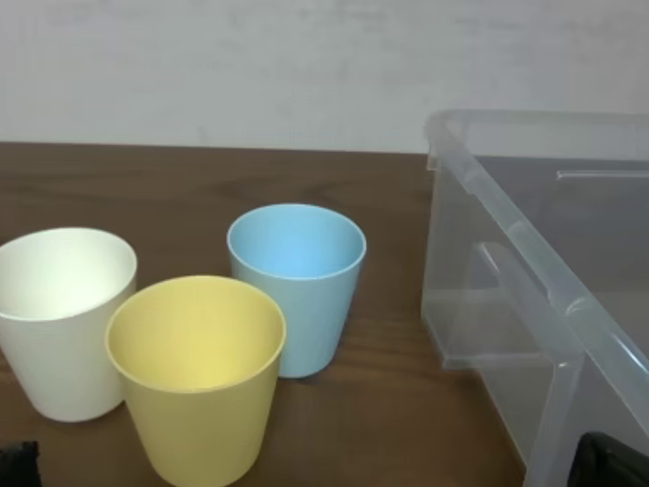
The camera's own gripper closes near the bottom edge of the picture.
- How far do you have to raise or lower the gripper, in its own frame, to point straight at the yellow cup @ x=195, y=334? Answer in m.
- 0.080 m down
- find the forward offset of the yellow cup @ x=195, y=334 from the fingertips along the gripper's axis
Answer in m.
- around 0.166 m
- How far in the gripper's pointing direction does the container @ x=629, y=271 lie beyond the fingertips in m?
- around 0.300 m
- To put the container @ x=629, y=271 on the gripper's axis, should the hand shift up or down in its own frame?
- down
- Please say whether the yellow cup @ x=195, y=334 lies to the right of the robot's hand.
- nope
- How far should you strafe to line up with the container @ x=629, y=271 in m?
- 0.251 m to the right
